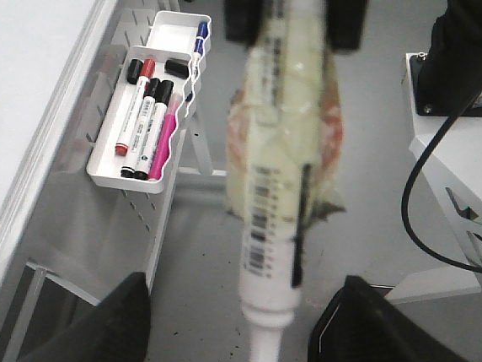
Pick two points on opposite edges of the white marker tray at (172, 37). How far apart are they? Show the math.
Physical span: about 10.0 cm
Edges: (116, 87), (192, 114)
Apparent span = sqrt((192 - 116)^2 + (114 - 87)^2) = 81 px
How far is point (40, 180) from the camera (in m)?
0.298
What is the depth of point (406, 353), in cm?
7.8
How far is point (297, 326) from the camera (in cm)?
102.1
